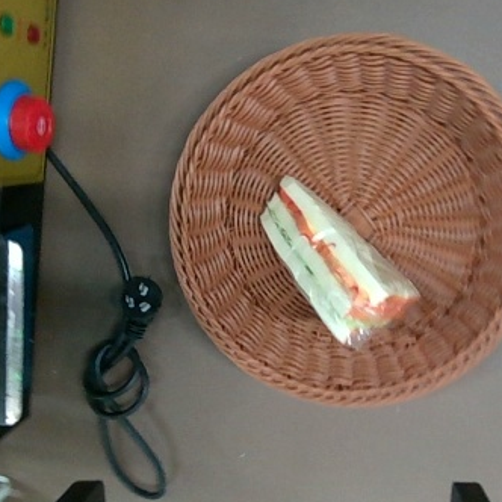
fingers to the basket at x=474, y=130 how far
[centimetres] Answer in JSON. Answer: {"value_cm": 36.7}
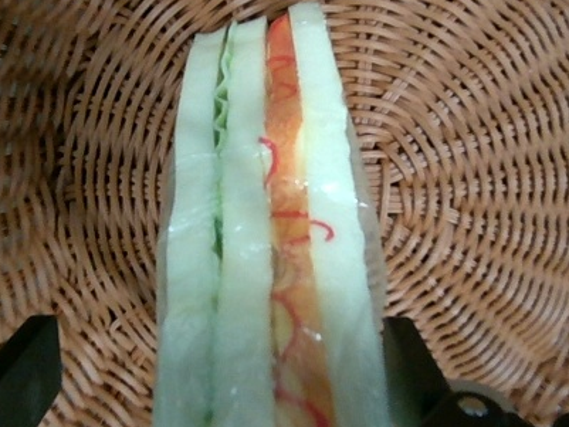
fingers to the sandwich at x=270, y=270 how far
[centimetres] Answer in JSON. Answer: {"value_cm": 4.4}
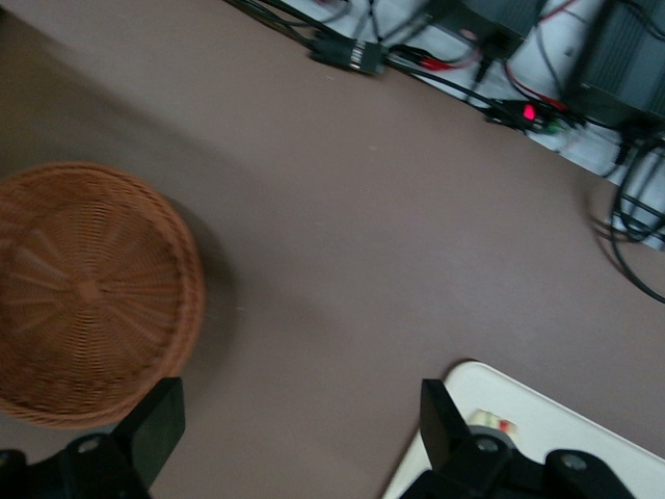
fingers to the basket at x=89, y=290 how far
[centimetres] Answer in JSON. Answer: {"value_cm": 41.6}
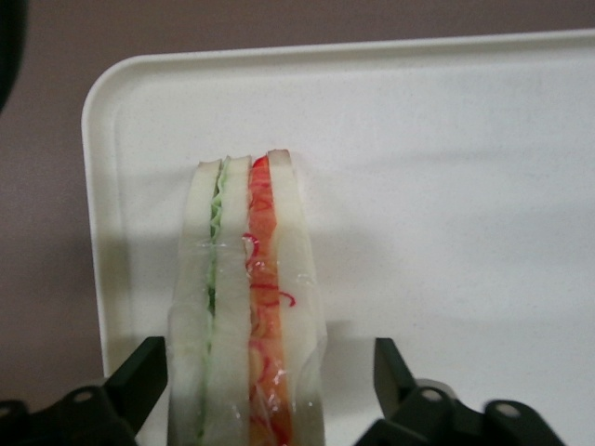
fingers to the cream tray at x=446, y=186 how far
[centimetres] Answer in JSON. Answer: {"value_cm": 12.0}
